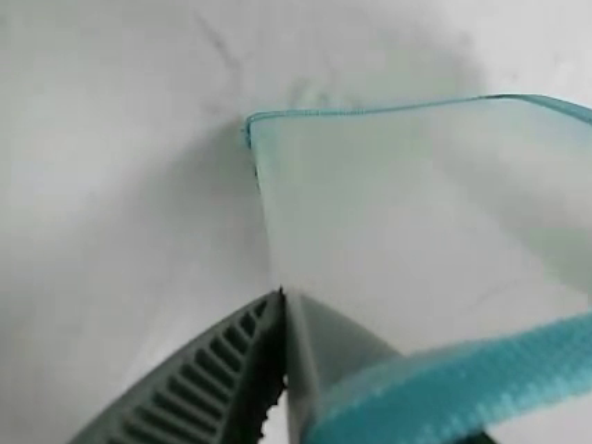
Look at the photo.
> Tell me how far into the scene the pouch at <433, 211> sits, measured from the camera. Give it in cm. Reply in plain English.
Its depth is about 25.2 cm.
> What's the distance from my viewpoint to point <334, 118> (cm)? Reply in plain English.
Approximately 27.2 cm.
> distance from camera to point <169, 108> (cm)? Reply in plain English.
Around 27.9 cm.
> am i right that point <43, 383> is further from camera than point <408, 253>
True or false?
True.
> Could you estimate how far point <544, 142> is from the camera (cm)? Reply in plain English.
It's about 25.8 cm away.
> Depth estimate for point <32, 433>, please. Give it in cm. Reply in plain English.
Around 28.7 cm.
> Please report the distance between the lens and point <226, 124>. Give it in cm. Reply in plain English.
I'd say 27.9 cm.
